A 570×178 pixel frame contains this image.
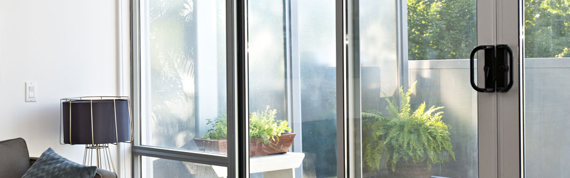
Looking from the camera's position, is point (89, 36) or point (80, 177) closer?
point (80, 177)

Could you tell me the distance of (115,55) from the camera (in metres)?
4.32

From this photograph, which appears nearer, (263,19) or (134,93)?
(263,19)

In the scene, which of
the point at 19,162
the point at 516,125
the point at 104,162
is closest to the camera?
the point at 516,125

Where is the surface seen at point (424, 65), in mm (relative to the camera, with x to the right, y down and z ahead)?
(559, -94, 3007)

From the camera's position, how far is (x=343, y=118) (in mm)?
3282

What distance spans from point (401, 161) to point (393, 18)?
0.61m

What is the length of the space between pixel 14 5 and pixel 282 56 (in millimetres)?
1512

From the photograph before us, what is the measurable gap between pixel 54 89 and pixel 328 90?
163 cm

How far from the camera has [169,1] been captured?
4120mm

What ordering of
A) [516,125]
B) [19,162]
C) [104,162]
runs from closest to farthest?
[516,125] < [19,162] < [104,162]

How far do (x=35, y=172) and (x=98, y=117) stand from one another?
0.51 meters

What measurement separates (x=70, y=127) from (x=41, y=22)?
662 mm

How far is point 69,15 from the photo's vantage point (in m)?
4.06

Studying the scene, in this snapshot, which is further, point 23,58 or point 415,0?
point 23,58

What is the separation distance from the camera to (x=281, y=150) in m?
3.59

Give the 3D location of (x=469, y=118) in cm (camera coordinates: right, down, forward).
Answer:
(71, 12, 290)

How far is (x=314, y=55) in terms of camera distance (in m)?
3.43

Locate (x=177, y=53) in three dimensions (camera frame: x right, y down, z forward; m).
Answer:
(-0.62, -0.21, 4.07)

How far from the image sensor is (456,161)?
116 inches

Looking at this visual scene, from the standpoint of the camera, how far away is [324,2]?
3.38 m

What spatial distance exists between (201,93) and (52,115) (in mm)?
877

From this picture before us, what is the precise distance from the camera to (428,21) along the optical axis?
118 inches
